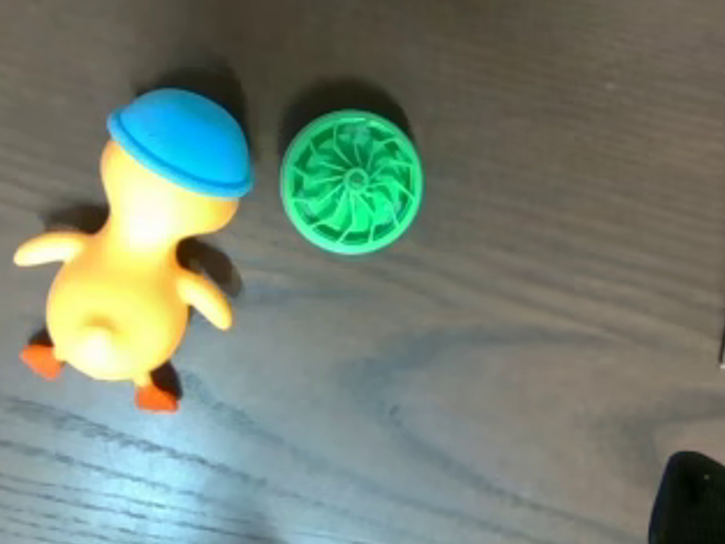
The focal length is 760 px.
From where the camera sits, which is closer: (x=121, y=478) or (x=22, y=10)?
(x=22, y=10)

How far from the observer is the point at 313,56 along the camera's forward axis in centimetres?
28.9

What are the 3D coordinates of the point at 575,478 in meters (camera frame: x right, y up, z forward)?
(0.085, -0.083, 0.319)

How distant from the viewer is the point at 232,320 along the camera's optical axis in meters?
0.294

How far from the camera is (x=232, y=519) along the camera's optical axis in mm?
301

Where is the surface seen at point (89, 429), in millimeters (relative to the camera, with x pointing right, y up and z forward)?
(-108, -62, 290)

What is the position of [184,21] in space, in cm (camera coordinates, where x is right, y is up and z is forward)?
(-6.9, 9.7, 28.1)

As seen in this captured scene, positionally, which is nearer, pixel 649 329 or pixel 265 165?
pixel 265 165

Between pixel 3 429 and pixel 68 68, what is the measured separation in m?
0.144

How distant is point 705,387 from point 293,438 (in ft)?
0.553

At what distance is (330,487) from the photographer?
30.6cm

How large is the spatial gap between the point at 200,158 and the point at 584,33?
163 mm

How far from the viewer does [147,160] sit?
23.6 cm

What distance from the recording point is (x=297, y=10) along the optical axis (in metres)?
0.286

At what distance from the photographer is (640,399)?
320 millimetres

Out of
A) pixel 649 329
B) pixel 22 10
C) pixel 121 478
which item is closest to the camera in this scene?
pixel 22 10

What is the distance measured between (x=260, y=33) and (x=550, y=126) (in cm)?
12.0

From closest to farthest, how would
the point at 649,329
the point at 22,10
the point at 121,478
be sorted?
the point at 22,10 < the point at 121,478 < the point at 649,329

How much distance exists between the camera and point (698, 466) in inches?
3.65

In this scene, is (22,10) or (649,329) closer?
(22,10)

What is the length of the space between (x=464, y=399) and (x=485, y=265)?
0.054 meters

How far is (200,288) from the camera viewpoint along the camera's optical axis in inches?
10.50

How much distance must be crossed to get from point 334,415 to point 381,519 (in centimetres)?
4.6
